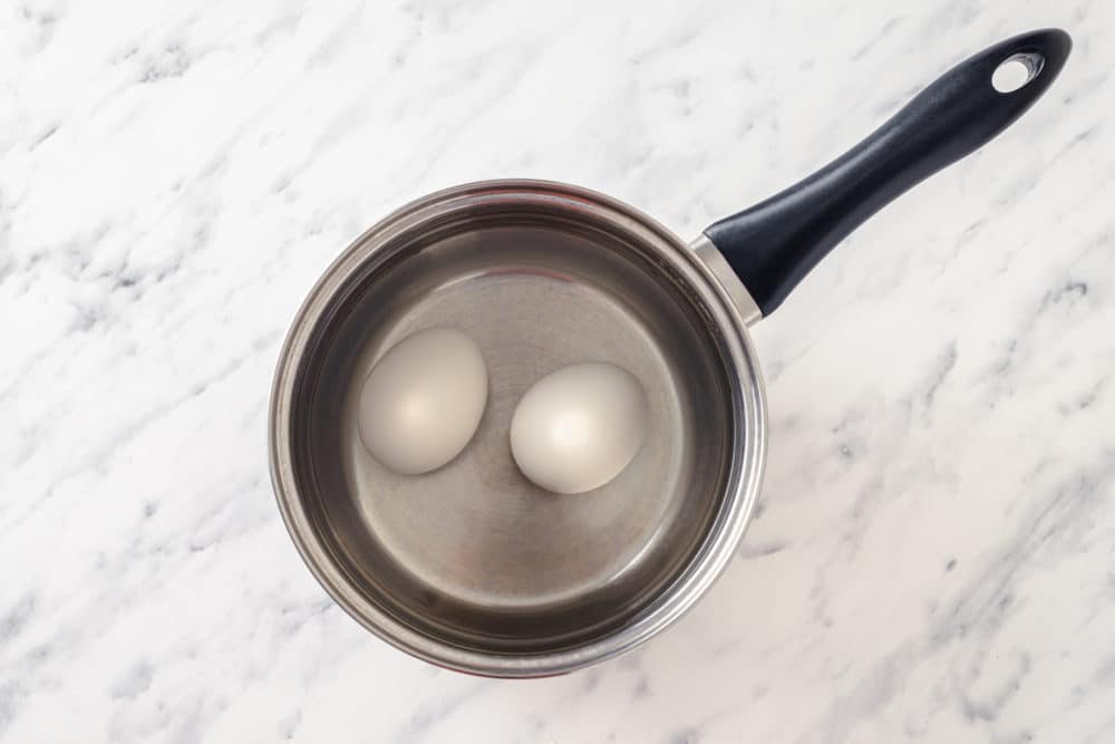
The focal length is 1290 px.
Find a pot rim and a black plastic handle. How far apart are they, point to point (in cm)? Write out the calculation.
Pot rim: at (739, 401), depth ≈ 43.6 cm
Black plastic handle: at (882, 166), depth ≈ 42.7 cm
Difference in the image plane ≈ 9.0 cm
Depth difference = 43.6 − 42.7 = 0.9 cm
Distance = √(difference in the image plane² + depth difference²) = √(9.0² + 0.9²) = 9.0 cm
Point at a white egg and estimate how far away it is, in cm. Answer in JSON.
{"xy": [423, 401], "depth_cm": 45.7}
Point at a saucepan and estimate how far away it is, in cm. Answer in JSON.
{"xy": [542, 320], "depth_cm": 49.9}
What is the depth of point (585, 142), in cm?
50.7
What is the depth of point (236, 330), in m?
0.502
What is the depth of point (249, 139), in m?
0.507
